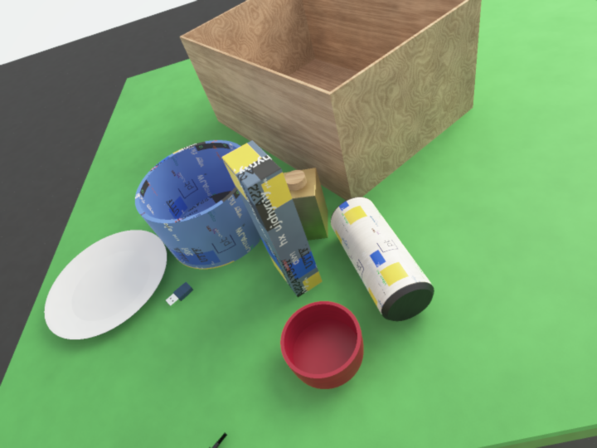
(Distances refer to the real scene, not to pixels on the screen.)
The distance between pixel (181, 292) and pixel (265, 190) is 209 millimetres.
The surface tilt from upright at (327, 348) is 90°.
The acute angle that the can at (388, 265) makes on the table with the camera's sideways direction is 71°.
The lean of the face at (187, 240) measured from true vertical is 1°.
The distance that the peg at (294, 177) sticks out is 9 millimetres.
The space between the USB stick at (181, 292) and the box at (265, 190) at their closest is 101 millimetres.
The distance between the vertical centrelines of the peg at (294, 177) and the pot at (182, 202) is 127 millimetres.
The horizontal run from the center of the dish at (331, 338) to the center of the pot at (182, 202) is 236 millimetres.
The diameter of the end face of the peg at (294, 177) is 23 millimetres.
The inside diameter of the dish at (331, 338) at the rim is 67 millimetres.
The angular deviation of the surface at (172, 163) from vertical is 1°.
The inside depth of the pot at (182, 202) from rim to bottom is 84 millimetres.
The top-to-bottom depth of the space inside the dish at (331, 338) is 28 millimetres.
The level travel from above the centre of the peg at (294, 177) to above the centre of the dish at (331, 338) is 167 millimetres.
